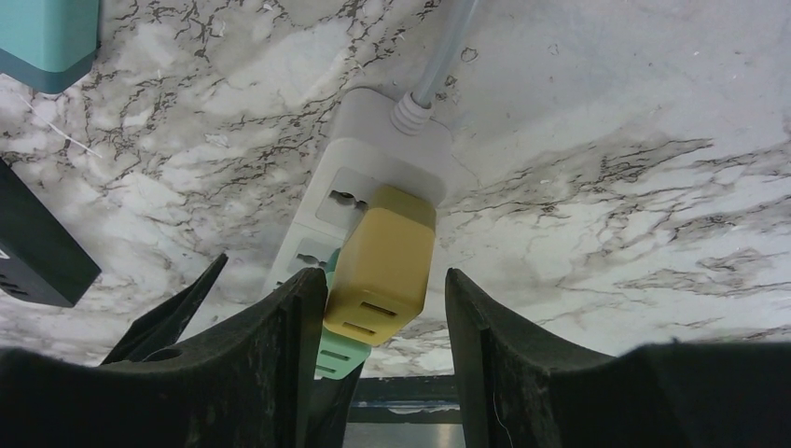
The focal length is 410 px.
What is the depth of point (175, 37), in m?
0.153
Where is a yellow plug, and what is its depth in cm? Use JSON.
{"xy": [377, 294], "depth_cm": 12.8}
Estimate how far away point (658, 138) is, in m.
0.158
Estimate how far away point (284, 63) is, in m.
0.155
